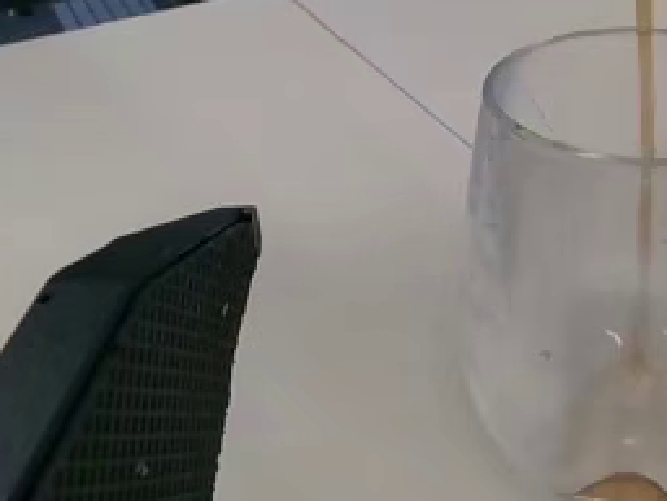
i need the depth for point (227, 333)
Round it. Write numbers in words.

ten centimetres

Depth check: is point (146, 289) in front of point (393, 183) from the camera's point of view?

yes

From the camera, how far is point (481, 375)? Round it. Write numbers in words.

twenty-two centimetres

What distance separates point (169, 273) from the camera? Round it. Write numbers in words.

eight centimetres

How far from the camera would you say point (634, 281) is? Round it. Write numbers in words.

eighteen centimetres

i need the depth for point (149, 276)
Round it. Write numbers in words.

eight centimetres

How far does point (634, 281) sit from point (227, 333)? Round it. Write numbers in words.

eleven centimetres

